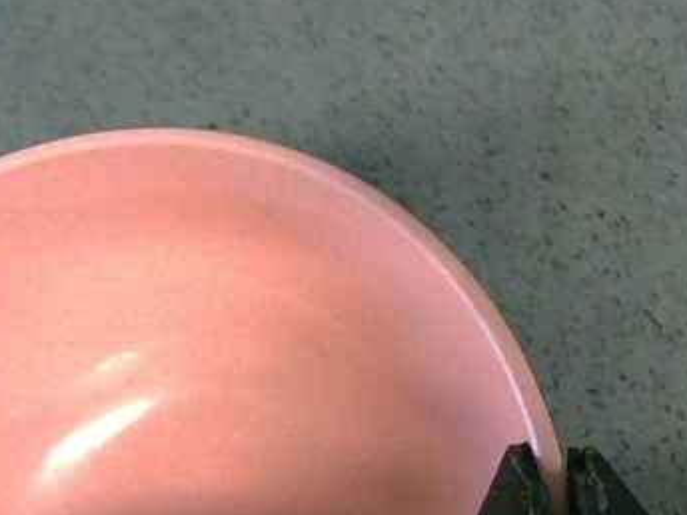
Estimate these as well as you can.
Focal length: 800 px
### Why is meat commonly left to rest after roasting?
Resting allows the juices to redistribute, so that the meat remains moist when it is carved.

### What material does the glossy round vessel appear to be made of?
Ceramic or plastic.

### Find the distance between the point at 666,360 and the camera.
Along the camera's viewing axis, the point at 666,360 is 186 millimetres out.

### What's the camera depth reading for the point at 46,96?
The range from the camera to the point at 46,96 is 276 millimetres.

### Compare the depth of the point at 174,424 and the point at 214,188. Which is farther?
In terms of distance to the camera, between the point at 174,424 and the point at 214,188 the larger belongs to the point at 174,424.

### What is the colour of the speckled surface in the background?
Grey with dark specks.

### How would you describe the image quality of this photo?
Slightly grainy and soft.

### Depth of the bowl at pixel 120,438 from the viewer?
Looking through the camera, the bowl at pixel 120,438 is about 158 millimetres away.

